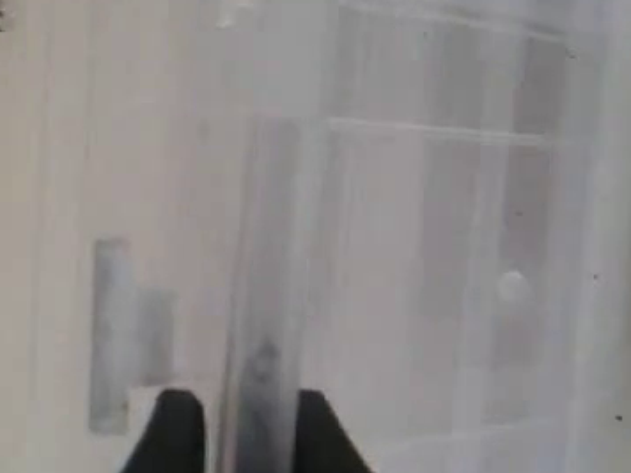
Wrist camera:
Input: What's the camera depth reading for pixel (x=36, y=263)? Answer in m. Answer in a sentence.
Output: It's about 0.291 m away.
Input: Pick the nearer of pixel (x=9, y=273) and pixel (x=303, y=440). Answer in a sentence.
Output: It looks like pixel (x=303, y=440) is nearer.
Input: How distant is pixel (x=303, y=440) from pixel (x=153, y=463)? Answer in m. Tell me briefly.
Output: Roughly 0.018 m in a straight line.
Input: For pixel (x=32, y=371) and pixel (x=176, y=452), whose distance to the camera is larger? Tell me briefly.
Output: Pixel (x=32, y=371), I'd say.
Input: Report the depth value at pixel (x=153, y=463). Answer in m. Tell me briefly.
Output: Roughly 0.094 m from the viewpoint.
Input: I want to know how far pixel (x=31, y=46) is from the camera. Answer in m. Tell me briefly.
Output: Somewhere near 0.284 m.
